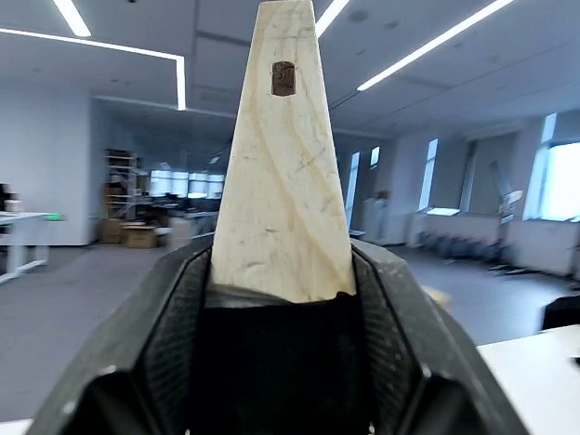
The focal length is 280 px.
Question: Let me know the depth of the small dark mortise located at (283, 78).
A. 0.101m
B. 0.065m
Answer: A. 0.101m

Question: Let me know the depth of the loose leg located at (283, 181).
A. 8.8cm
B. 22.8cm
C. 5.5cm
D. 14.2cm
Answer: A. 8.8cm

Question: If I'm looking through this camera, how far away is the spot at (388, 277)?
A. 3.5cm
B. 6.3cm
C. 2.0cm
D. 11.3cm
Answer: B. 6.3cm

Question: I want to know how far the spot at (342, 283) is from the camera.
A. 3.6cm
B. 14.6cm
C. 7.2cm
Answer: C. 7.2cm

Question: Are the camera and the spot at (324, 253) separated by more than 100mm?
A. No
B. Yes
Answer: A. No

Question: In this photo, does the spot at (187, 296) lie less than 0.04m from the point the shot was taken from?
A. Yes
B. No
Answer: B. No

